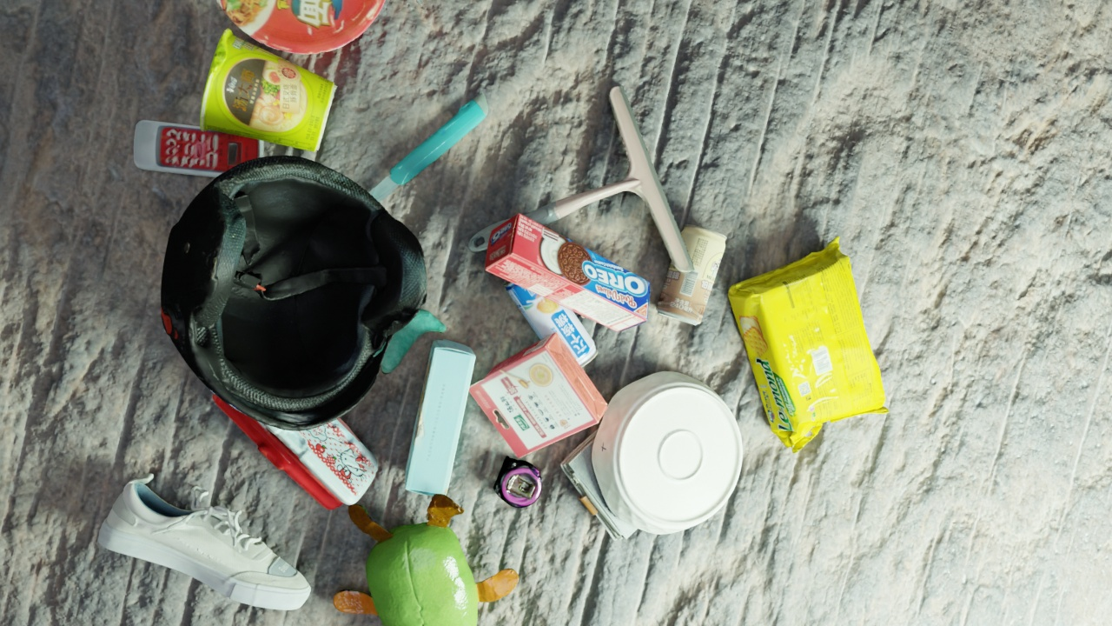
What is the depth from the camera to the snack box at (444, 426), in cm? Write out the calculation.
Edge pixels: (454, 341), (423, 494)
Real size across the view ≈ 18.5 cm
Size in pixels = √((454 − 423)² + (494 − 341)²) = 156 px
Focal length ≈ 800 px
Distance from the camera = focal length × real size / size in pixels = 800 × 18.5 / 156 = 94.9 cm
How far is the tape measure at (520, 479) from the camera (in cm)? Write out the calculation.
Edge pixels: (518, 459), (518, 508)
Real size across the view ≈ 6.0 cm
Size in pixels = 508 − 459 = 49 px
Distance from the camera = focal length × real size / size in pixels = 800 × 6.0 / 49 = 98.0 cm
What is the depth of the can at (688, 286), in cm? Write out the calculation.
Edge pixels: (707, 229), (676, 319)
Real size across the view ≈ 11.9 cm
Size in pixels = √((707 − 676)² + (319 − 229)²) = 95 px
Distance from the camera = focal length × real size / size in pixels = 800 × 11.9 / 95 = 100.2 cm
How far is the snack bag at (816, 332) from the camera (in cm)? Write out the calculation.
Edge pixels: (747, 278), (801, 448)
Real size across the view ≈ 23.0 cm
Size in pixels = √((801 − 747)² + (448 − 278)²) = 178 px
Distance from the camera = focal length × real size / size in pixels = 800 × 23.0 / 178 = 103.4 cm
